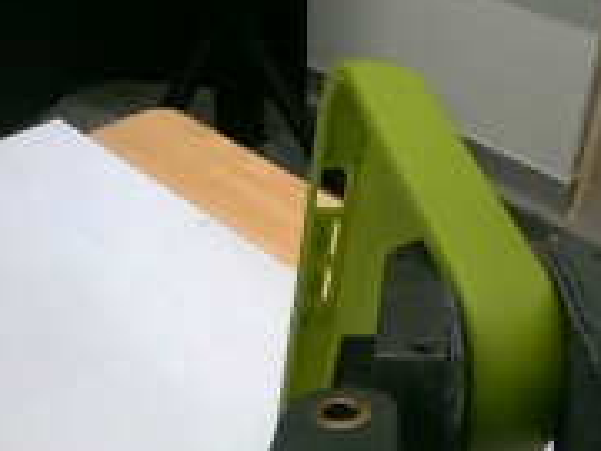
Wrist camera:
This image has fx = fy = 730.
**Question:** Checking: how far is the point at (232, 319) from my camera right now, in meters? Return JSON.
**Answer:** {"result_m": 0.452}

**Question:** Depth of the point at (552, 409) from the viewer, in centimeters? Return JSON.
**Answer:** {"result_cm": 8.3}

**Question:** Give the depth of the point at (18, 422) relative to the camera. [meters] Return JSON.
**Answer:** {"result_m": 0.399}

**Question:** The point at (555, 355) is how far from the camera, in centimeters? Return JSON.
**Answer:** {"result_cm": 8.3}

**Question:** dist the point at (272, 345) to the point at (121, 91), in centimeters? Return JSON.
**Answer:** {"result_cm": 133.0}

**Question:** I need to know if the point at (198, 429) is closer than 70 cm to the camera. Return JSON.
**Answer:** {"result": true}

